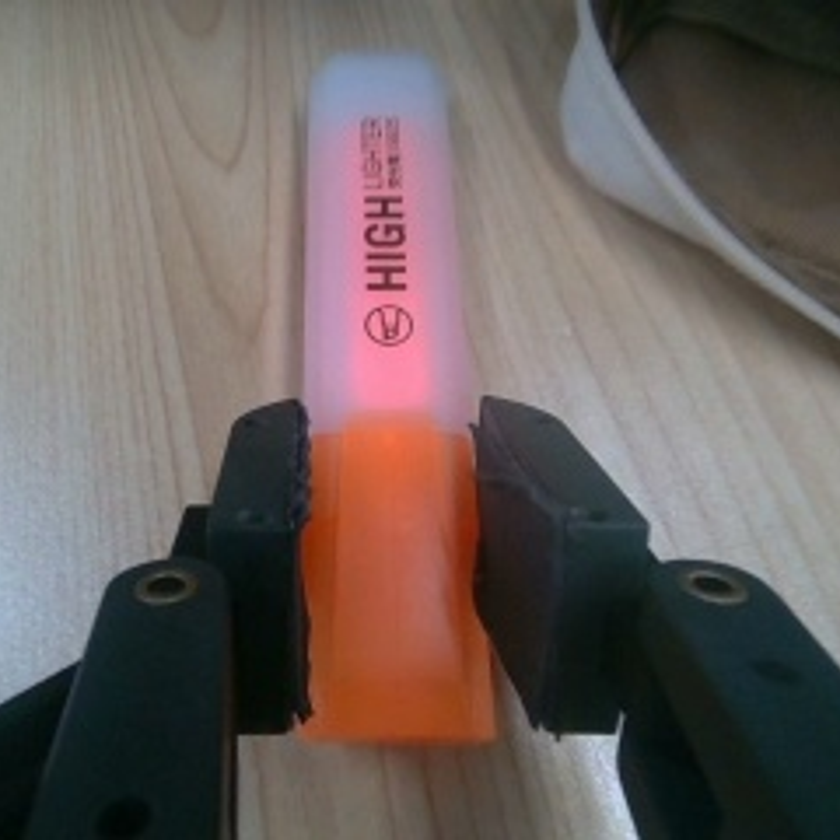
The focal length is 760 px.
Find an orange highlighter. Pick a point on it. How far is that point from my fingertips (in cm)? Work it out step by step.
Where the fingertips would meet: pixel (384, 463), depth ~ 11.2 cm
Orange highlighter: pixel (400, 652), depth ~ 7.5 cm
Ahead = object depth - fingertip depth = 7.5 - 11.2 = -3.7 cm
Right of the fingertips ~ -0.1 cm
Down from the fingertips ~ 1.6 cm
Straight-line distance = sqrt(ahead**2 + right**2 + down**2) = sqrt((-3.7)**2 + (-0.1)**2 + 1.6**2) = 4.0 cm
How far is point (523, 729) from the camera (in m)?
0.103
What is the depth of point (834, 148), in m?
0.136
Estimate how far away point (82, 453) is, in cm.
12.5
